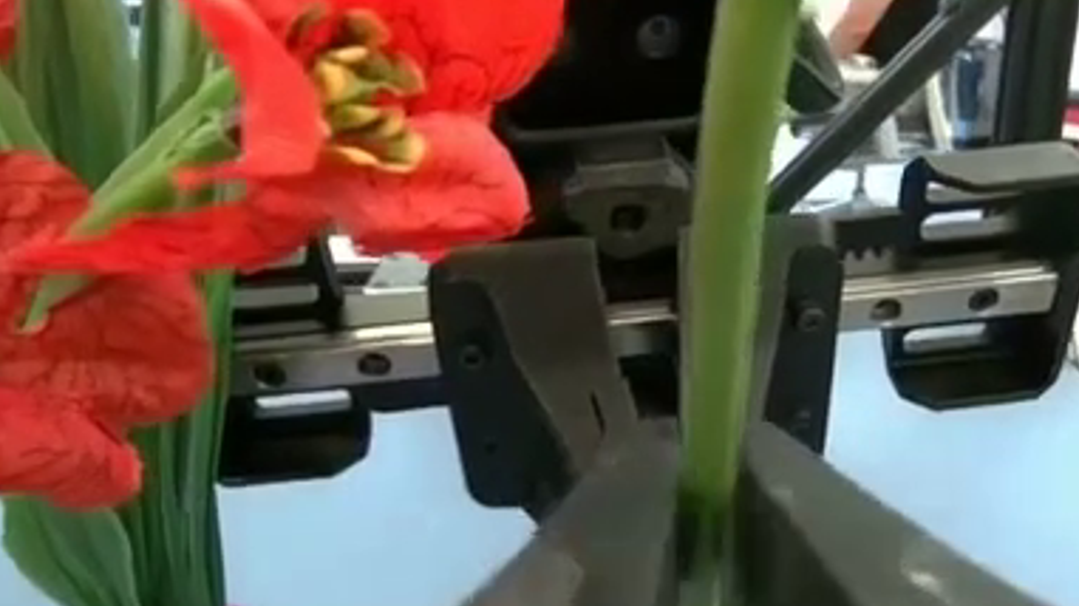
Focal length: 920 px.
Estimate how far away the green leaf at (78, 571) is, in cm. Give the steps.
Actual size: about 1.5 cm
Edges: (34, 583), (130, 559)
Size in the image = sqrt((130 - 34)^2 + (583 - 559)^2) = 99 px
Depth = focal length * actual size / size in the image = 920 * 1.5 / 99 = 13.9 cm
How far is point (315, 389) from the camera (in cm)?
18.2
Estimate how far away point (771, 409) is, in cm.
15.7
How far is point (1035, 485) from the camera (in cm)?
43.9
